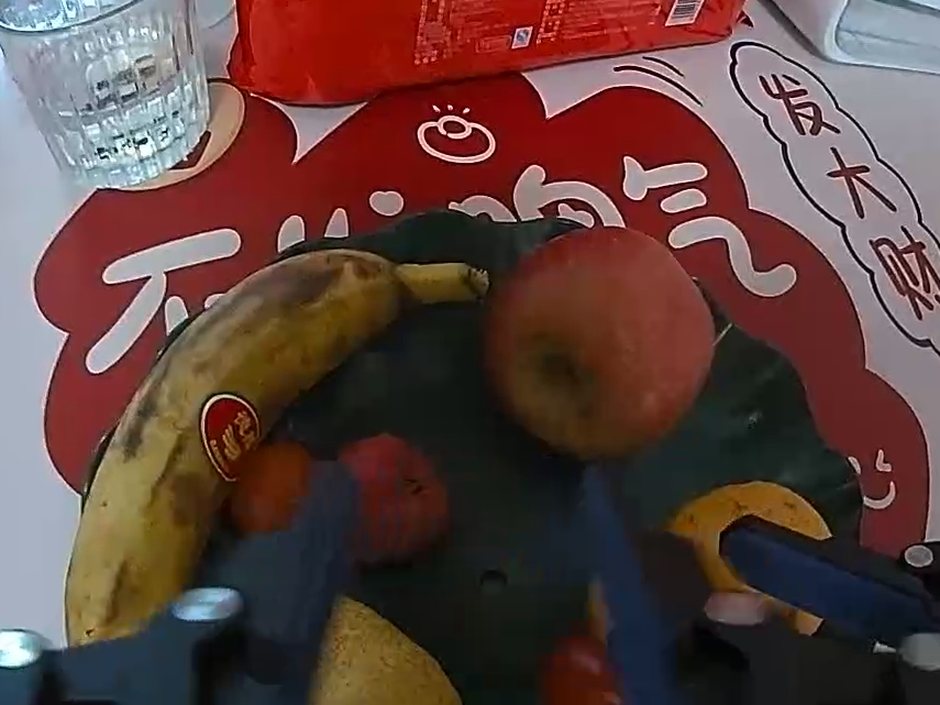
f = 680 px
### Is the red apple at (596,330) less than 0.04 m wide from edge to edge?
No.

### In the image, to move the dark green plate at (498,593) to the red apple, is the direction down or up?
Up.

